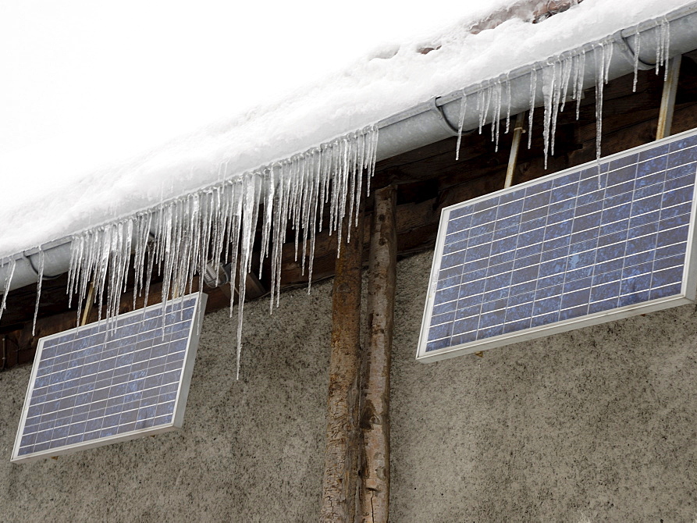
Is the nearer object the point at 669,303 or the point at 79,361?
the point at 669,303

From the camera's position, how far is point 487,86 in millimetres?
3042

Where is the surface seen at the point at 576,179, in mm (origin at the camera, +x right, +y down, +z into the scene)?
(742, -265, 3129)

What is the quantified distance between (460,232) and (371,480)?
1.05 meters

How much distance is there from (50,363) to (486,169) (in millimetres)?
2210

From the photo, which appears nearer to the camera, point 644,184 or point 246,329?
point 644,184

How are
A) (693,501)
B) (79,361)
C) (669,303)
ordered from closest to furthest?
(669,303) < (693,501) < (79,361)

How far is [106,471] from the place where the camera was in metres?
4.99

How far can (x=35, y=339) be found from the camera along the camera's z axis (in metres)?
5.46

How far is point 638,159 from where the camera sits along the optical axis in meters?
2.99

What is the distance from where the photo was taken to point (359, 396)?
3.95m

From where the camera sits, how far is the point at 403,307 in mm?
4392

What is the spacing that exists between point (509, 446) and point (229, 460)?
1.45m

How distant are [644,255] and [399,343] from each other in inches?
68.3

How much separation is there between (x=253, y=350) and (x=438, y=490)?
4.25 ft

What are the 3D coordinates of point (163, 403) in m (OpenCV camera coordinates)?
(-0.73, 0.56, 3.83)

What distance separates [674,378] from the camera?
354cm

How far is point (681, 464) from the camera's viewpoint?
3.38 metres

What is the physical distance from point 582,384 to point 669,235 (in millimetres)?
1145

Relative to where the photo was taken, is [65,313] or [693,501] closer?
[693,501]

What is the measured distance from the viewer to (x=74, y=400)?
427 centimetres

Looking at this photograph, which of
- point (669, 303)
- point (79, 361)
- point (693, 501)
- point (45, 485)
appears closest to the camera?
point (669, 303)

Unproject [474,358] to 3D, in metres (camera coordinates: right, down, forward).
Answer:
(0.54, 0.42, 4.12)
